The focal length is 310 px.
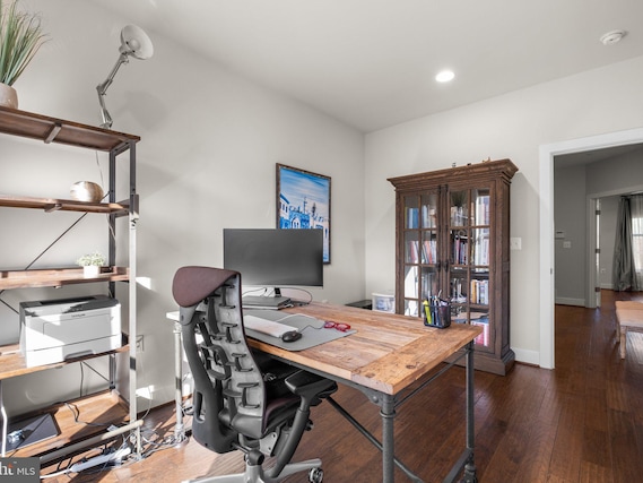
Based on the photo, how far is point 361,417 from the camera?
7.14 feet

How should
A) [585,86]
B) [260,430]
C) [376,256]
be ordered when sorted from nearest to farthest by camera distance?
[260,430] → [585,86] → [376,256]

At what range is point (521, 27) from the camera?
2218 mm

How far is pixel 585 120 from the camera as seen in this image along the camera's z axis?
2.83 metres

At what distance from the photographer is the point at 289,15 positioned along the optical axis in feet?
6.93

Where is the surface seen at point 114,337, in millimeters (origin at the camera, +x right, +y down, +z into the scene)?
(-1116, 520, 1700)

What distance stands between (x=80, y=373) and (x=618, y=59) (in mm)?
4685

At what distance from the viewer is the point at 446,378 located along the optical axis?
2844mm

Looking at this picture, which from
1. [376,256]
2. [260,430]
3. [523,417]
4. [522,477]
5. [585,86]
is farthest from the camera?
[376,256]

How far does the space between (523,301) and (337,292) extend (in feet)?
6.43

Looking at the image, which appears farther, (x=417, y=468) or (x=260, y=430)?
(x=417, y=468)

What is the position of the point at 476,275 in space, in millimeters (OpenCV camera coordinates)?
(1517, 333, 3057)

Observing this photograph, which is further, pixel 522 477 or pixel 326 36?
pixel 326 36

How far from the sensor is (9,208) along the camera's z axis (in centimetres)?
174

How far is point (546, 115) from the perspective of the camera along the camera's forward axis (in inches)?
119

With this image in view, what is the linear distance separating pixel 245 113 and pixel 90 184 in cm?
154

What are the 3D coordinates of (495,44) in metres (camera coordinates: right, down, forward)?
(1.35, -1.52, 2.41)

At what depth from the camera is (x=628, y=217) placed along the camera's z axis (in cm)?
741

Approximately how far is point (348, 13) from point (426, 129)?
79.3 inches

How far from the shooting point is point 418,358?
113cm

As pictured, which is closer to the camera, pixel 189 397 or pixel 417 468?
pixel 417 468

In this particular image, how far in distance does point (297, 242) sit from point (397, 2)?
5.53 feet

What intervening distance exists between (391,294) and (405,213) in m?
1.01
